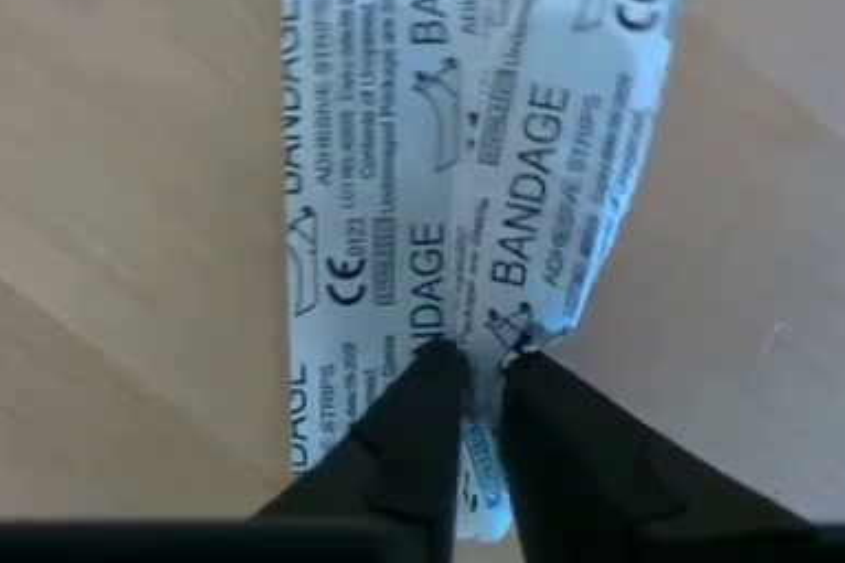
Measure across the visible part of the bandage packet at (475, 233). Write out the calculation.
Physical size ≈ 4.4 cm
Opposite edges: (286, 204), (611, 255)
Size in the image = √((611 − 286)² + (255 − 204)²) = 329 px
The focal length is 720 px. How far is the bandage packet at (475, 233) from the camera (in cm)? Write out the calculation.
Distance = focal length × physical size / size in the image = 720 × 4.4 / 329 = 9.6 cm
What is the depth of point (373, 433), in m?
0.074
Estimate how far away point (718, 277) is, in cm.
10.1
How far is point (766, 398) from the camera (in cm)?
10.3
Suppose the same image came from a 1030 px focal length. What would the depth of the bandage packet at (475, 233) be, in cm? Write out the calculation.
Distance = focal length × physical size / size in the image = 1030 × 4.4 / 329 = 13.8 cm
